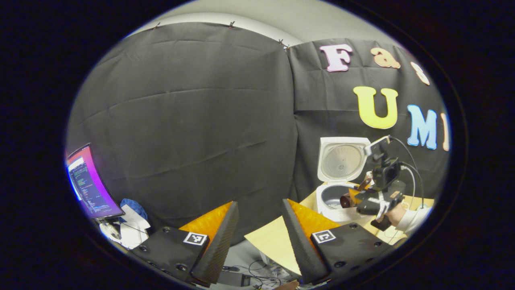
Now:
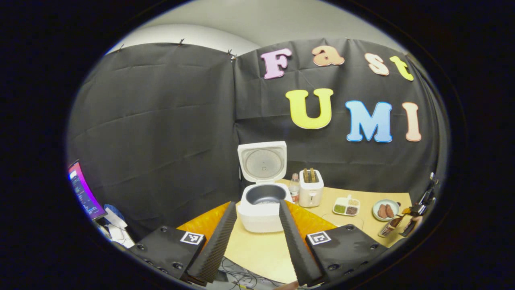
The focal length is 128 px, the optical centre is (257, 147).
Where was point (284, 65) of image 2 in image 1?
[347, 60]
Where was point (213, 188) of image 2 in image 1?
[264, 186]
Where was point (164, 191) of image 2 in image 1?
[207, 188]
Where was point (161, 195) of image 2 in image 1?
[203, 192]
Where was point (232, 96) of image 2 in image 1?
[291, 85]
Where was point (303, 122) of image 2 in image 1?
[371, 120]
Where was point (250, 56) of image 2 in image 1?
[306, 47]
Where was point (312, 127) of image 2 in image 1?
[380, 126]
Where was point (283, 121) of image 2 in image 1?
[348, 117]
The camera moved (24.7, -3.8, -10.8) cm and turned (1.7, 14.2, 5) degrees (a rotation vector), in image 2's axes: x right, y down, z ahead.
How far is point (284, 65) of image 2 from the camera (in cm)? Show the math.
Match in image 1: (347, 60)
Lens distortion: too large to triangulate
Depth by eye ≈ 86.4 cm
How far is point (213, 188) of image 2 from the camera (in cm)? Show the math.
Match in image 1: (264, 186)
Lens distortion: too large to triangulate
Depth by eye ≈ 106.4 cm
